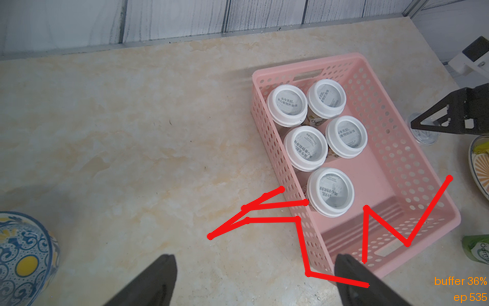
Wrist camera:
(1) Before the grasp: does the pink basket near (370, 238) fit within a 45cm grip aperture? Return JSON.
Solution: {"result": true}
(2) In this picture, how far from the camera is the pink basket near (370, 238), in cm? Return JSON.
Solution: {"result_cm": 31.3}
